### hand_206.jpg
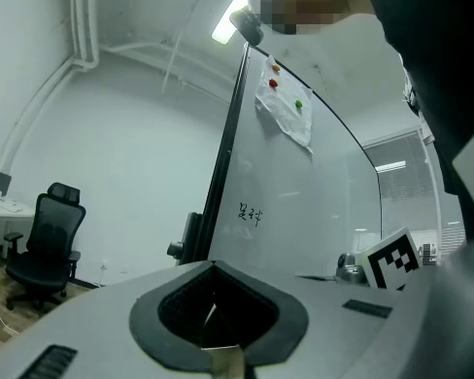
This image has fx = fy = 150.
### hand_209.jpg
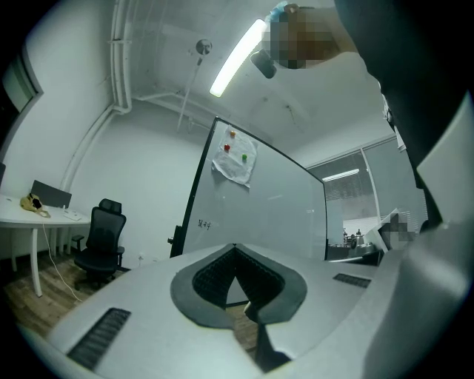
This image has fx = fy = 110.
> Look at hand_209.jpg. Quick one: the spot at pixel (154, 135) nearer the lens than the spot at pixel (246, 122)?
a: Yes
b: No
a
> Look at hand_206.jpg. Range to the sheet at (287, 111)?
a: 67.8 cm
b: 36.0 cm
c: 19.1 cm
b
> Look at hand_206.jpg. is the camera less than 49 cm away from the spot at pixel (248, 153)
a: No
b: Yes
b
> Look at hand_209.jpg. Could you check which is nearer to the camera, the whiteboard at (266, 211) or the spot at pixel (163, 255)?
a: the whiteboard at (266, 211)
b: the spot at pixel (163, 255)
a
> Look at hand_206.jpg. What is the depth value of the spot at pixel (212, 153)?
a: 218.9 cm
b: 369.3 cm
a
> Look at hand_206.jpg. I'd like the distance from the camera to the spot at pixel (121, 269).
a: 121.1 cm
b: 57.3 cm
a
